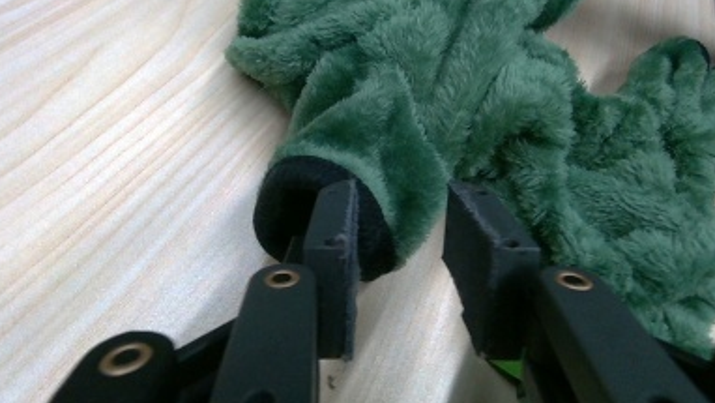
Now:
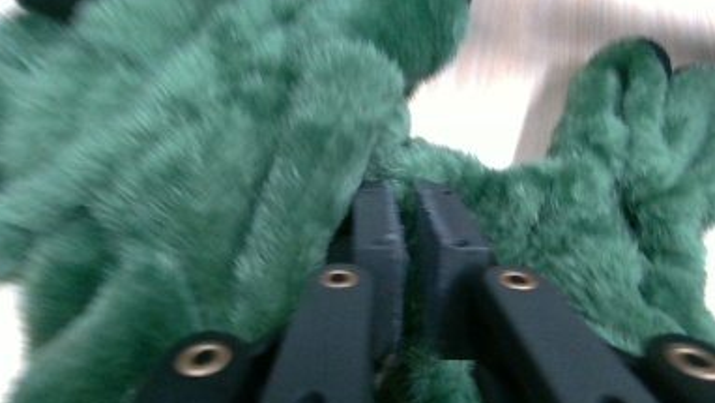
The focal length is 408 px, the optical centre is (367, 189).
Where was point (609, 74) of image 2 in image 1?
[664, 58]
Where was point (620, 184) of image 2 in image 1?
[664, 127]
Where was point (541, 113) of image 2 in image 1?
[600, 89]
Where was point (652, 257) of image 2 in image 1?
[680, 175]
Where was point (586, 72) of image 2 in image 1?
[647, 55]
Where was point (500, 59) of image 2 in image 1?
[571, 47]
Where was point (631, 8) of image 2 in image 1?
[678, 30]
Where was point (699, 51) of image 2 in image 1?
out of view
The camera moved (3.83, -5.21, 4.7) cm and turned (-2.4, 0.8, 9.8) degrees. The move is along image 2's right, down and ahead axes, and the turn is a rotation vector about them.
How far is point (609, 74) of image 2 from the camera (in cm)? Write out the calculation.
In image 1: (664, 58)
Lens distortion: small
With the camera's turn undone = (664, 58) rotated by (2.4, -0.8, -9.8) degrees = (632, -9)
Disparity in y = -9 - 74 = -83 px
Pixels from centre = -9 - 189 = -198 px
Depth = (focal length · move down - pixels from centre · move ahead) / disparity = (408 · (-5.21) - (-198) · 4.7) / (-83) = (-2125.68 - (-930.6)) / (-83) = -1195.08 / (-83) = 14.4 cm
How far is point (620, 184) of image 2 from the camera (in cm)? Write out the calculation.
In image 1: (664, 127)
Lens distortion: small
With the camera's turn undone = (664, 127) rotated by (2.4, -0.8, -9.8) degrees = (642, 61)
Disparity in y = 61 - 184 = -123 px
Pixels from centre = 61 - 189 = -128 px
Depth = (focal length · move down - pixels from centre · move ahead) / disparity = (408 · (-5.21) - (-128) · 4.7) / (-123) = (-2125.68 - (-601.6)) / (-123) = -1524.08 / (-123) = 12.4 cm
